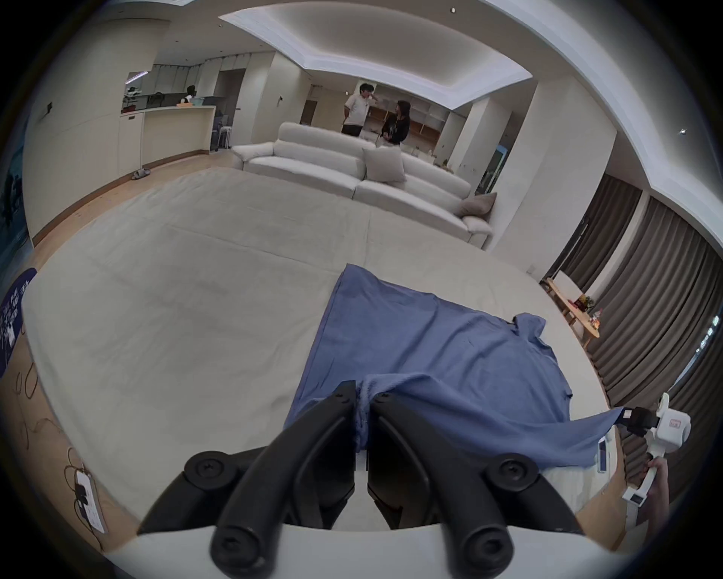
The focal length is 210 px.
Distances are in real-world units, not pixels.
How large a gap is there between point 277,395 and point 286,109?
6.38 m

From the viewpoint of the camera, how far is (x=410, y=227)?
0.87 meters

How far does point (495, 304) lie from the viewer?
0.58m

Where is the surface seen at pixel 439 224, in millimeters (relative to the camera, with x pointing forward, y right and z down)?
(1789, 699, -594)

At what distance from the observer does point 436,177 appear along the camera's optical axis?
2.07 metres

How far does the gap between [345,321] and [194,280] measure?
28.7 centimetres

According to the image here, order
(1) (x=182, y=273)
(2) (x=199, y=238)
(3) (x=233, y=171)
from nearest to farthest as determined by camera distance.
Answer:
(1) (x=182, y=273) < (2) (x=199, y=238) < (3) (x=233, y=171)

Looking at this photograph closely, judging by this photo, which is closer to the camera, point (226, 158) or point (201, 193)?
point (201, 193)

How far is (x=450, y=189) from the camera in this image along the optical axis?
6.890ft

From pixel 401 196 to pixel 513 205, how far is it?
40.76 inches

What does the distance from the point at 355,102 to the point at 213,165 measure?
8.172 feet

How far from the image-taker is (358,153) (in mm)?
1997

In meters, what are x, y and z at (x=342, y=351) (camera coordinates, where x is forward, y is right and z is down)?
(0.310, -0.028, 0.091)

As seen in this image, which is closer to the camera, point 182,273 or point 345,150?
point 182,273

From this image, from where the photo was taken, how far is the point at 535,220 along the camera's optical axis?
1.44 meters

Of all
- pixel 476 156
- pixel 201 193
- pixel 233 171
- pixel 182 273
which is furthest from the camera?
pixel 476 156

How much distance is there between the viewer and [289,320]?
0.32 metres

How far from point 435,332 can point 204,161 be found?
4.05 m

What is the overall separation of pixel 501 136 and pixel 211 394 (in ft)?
14.00

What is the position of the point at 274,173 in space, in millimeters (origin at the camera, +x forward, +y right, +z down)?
(1683, -802, -1078)

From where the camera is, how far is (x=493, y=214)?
178.2 centimetres

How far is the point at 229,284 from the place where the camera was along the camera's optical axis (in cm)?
33.4

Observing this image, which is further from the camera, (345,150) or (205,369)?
(345,150)
